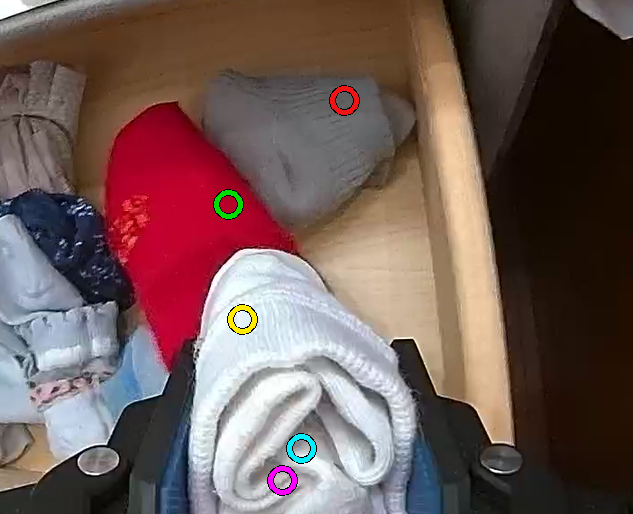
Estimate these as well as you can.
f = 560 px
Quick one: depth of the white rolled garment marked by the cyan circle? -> approximately 9.0 cm
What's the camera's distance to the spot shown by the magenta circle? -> approximately 8.7 cm
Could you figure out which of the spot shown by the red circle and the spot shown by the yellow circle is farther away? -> the spot shown by the red circle
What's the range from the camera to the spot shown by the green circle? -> approximately 21.4 cm
